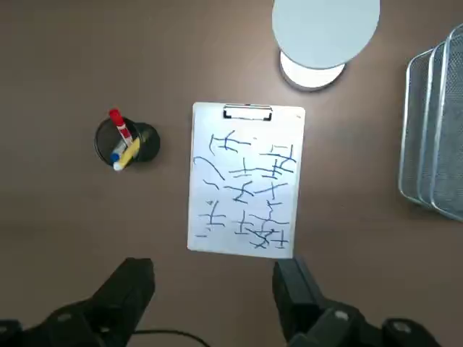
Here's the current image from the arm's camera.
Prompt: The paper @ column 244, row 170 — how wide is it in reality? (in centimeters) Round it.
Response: approx. 22 centimeters

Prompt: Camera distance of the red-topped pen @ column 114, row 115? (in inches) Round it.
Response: approx. 18 inches

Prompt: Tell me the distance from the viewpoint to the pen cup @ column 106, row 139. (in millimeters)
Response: approx. 509 millimeters

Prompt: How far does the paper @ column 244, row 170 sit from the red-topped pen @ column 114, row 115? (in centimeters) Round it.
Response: approx. 26 centimeters

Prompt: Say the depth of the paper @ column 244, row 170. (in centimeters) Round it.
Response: approx. 57 centimeters

